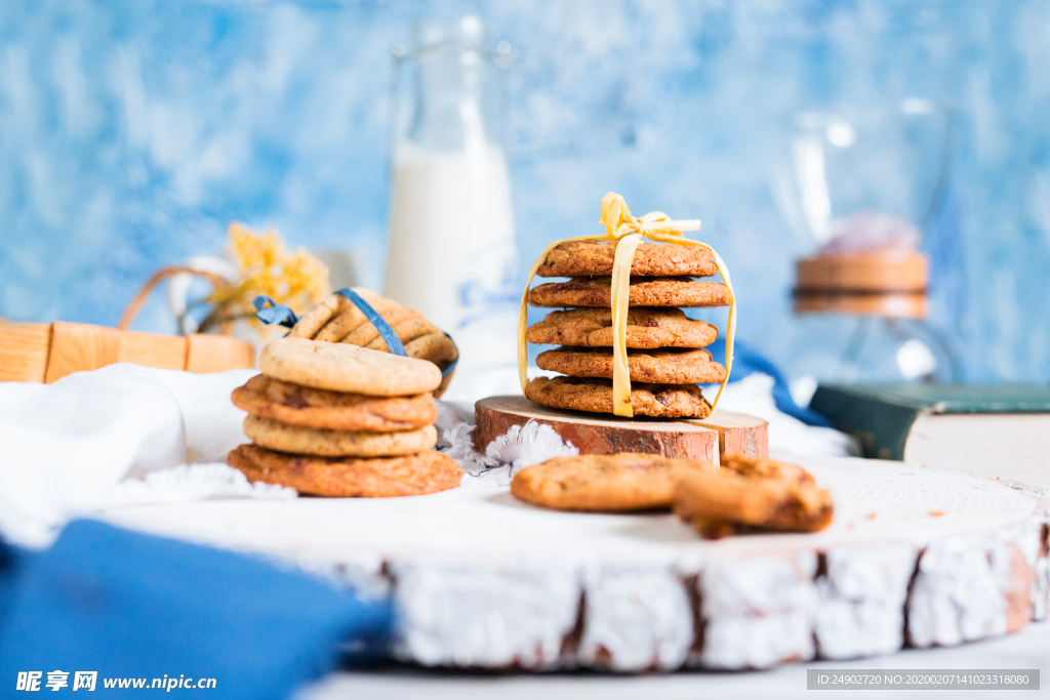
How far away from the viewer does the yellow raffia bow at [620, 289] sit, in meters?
0.412 metres
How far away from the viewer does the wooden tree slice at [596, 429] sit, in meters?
0.412 metres
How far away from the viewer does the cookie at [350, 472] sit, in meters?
0.363 metres
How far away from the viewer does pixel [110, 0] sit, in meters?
0.772 metres
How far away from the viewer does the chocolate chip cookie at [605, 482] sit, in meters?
0.344 metres
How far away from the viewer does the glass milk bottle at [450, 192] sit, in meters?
0.639 metres
